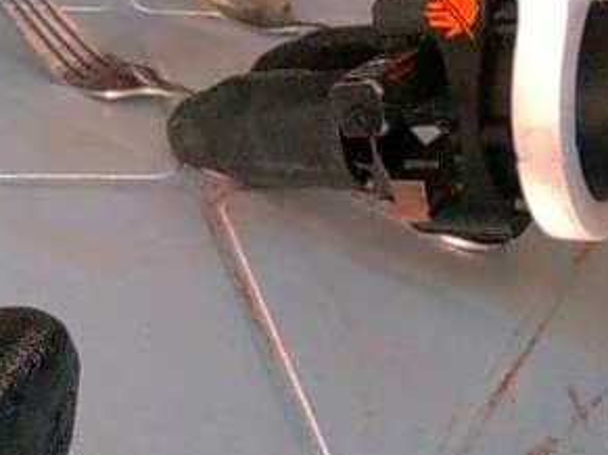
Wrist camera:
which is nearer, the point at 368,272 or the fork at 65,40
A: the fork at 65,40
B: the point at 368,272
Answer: B
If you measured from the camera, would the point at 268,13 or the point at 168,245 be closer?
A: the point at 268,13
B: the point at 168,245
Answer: B
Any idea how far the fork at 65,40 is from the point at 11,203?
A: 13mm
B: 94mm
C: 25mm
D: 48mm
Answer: B
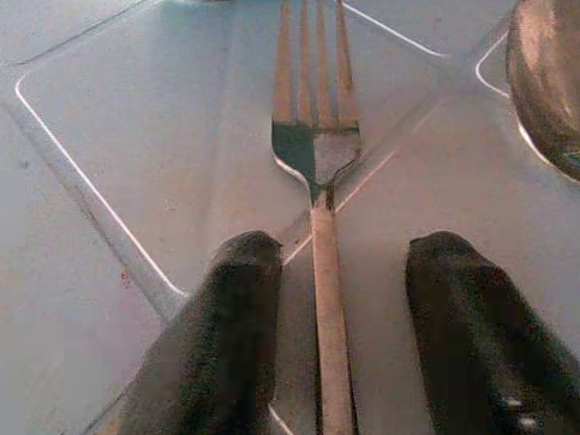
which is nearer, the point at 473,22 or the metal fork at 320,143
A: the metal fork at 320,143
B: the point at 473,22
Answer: A
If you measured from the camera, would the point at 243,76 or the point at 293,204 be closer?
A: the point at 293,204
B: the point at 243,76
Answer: A
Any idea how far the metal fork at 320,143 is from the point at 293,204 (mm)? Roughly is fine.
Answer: 20mm
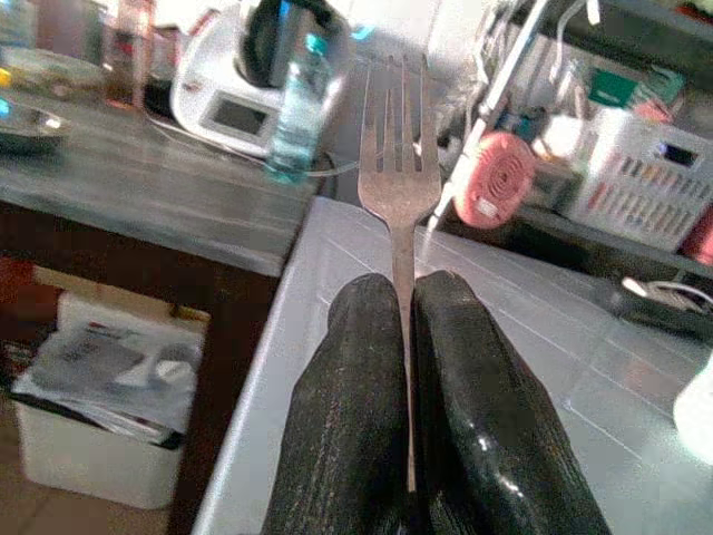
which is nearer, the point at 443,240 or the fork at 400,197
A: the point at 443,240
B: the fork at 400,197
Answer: B
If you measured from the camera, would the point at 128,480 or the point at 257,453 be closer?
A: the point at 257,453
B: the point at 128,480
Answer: A
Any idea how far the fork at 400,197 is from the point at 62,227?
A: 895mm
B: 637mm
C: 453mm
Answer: C
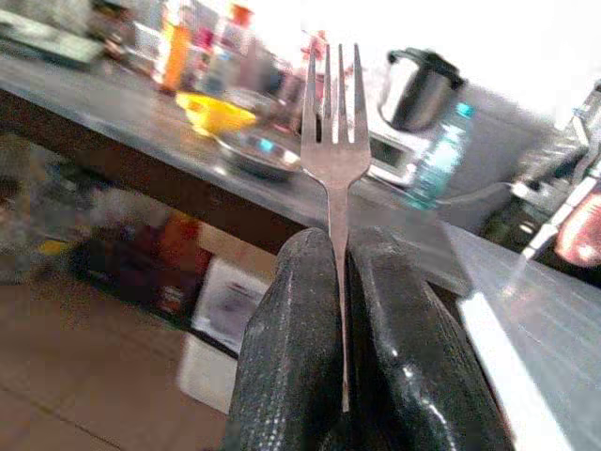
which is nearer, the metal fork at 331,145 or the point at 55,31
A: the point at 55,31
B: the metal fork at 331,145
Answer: B
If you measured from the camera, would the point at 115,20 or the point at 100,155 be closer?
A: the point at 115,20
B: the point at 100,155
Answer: B
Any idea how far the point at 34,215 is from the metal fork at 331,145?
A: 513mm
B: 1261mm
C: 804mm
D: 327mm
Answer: B
